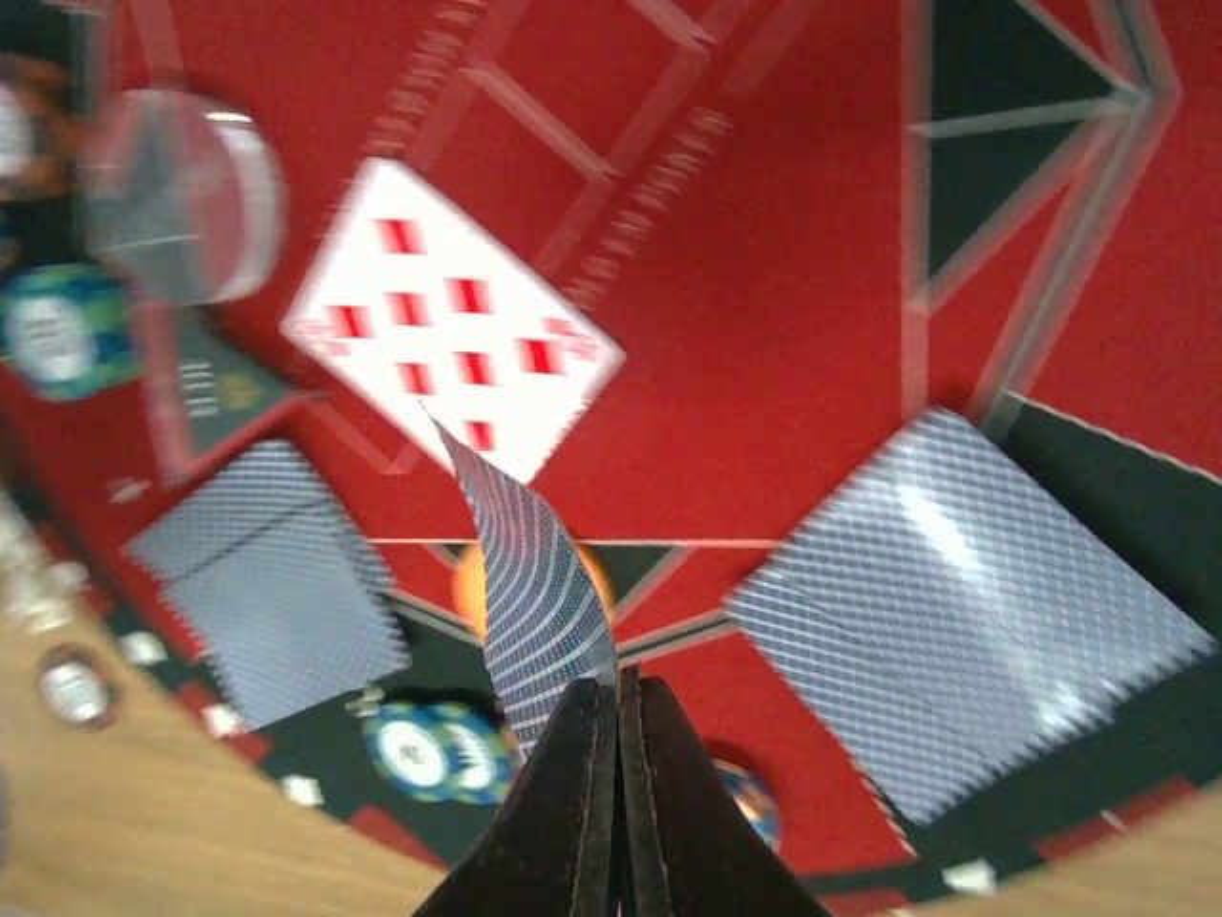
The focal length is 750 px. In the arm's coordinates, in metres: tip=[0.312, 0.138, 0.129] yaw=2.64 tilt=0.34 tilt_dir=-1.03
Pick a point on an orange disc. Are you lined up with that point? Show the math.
Orange disc: at (468, 572)
Going straight down, the gripper lands at: (741, 465)
Offset right in the image ≈ -0.083 m
Offset up in the image ≈ -0.040 m
Image right, in the arm's axes = (cos(yaw), sin(yaw)) = (cos(2.64), sin(2.64)) = (-0.877, 0.481)
Image up, in the arm's axes = (-sin(yaw), cos(yaw)) = (-0.481, -0.877)
Move = offset right * image right + offset up * image up = -0.083 * (-0.877, 0.481) + (-0.040) * (-0.481, -0.877) = (0.092, -0.005) m
New position = tip + move = (0.312, 0.138) + (0.092, -0.005) = (0.404, 0.133) m
Length of the move = sqrt(0.092^2 + (-0.005)^2) = 0.092 m
Lined up (within 0.02 m)? 0.092 >= 0.02, so no
